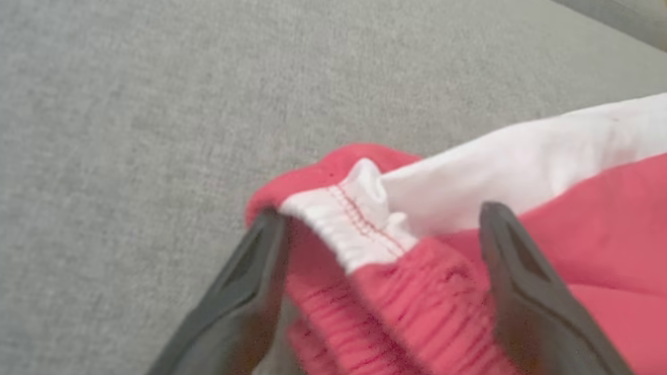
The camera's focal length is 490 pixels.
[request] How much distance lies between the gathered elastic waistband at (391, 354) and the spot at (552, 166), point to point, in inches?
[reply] 2.6 inches
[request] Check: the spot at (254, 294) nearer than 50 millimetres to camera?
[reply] No
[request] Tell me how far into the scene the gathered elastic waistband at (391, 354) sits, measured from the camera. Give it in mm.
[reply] 93 millimetres
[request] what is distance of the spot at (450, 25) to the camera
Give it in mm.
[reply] 225 millimetres
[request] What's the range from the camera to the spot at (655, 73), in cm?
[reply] 29.3 centimetres
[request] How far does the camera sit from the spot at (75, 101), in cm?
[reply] 13.3 centimetres
